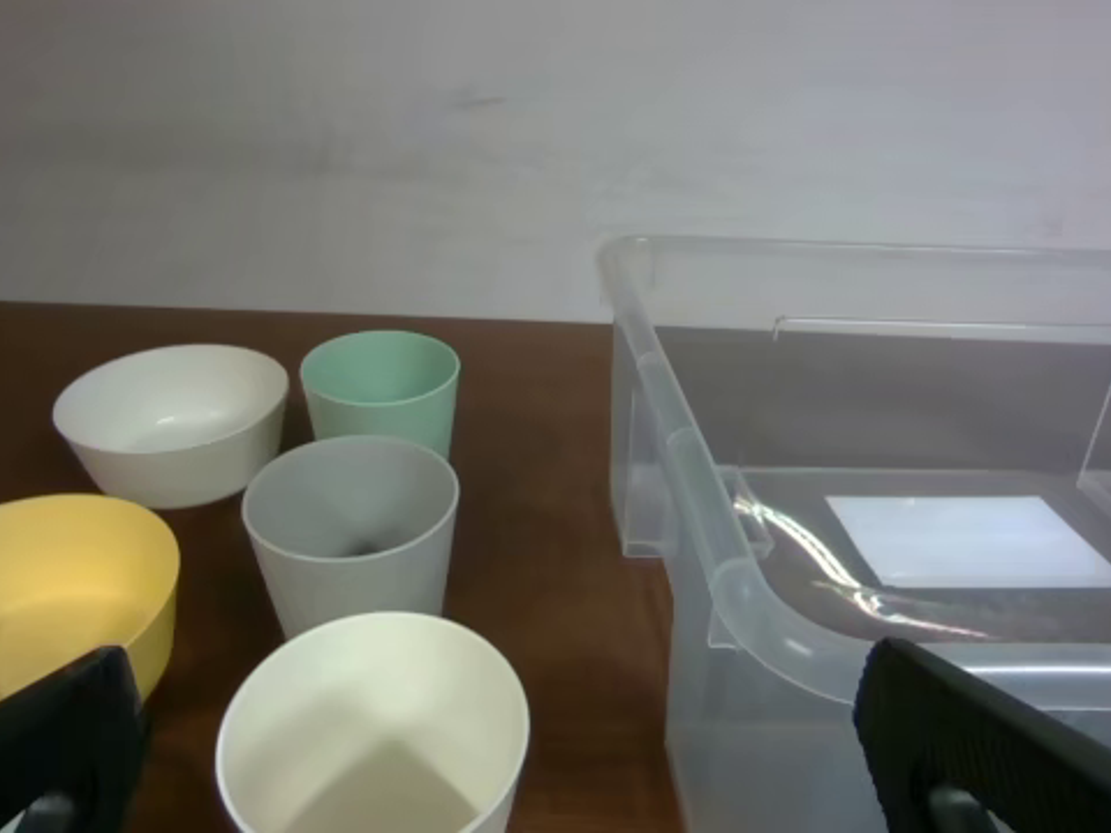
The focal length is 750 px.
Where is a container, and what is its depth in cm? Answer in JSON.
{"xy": [931, 431], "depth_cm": 42.6}
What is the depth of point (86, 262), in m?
0.624
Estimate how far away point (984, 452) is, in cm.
43.3
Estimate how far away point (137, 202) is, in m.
0.598
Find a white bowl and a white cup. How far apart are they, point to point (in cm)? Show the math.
White bowl: pixel (170, 415), depth ~ 45.1 cm
White cup: pixel (376, 718), depth ~ 23.2 cm
Gap in the image plane ~ 18.9 cm
Depth gap = 45.1 - 23.2 = 21.9 cm
Straight-line distance = sqrt(gap in the image plane**2 + depth gap**2) = sqrt(18.9**2 + 21.9**2) = 28.9 cm
